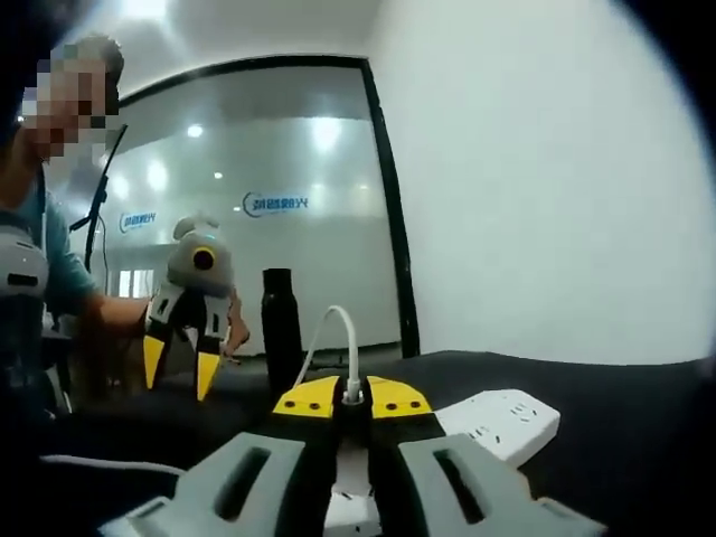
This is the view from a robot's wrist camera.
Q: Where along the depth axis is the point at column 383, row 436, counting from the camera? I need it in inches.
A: The depth is 2.4 in.
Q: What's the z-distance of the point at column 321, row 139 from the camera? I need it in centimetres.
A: It's 90.0 cm away.
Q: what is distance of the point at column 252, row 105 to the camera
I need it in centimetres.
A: The camera is 86.9 cm from the point at column 252, row 105.
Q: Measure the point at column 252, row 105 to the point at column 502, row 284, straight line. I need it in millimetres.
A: Around 1237 mm, point to point.
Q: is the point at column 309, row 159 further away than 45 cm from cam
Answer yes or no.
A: Yes.
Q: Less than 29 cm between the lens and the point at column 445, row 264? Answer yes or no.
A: No.
